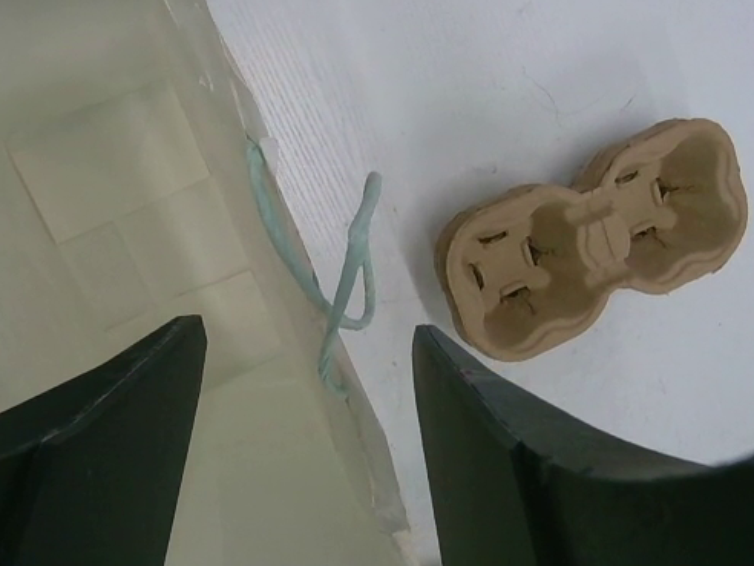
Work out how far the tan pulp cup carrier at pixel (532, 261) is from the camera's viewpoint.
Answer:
422 millimeters
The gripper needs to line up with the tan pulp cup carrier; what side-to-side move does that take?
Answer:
Right: 147 millimeters
